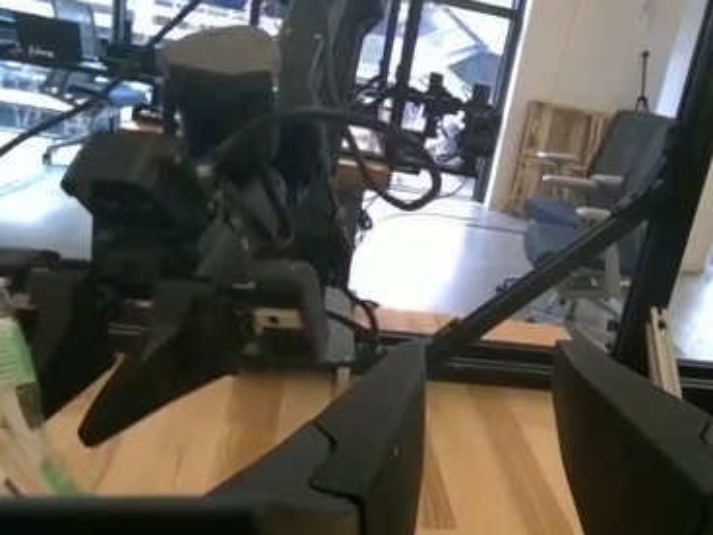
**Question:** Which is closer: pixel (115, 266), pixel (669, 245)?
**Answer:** That would be pixel (115, 266).

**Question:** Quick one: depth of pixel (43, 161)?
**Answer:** It's 441 cm away.

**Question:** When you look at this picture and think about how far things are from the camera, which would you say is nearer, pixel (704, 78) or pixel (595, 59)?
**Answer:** I'd say pixel (704, 78).

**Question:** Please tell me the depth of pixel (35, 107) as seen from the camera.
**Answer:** I'd estimate 413 cm.

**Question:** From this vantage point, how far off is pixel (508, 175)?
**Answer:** Roughly 417 cm from the viewpoint.

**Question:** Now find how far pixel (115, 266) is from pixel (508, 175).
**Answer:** 406 cm

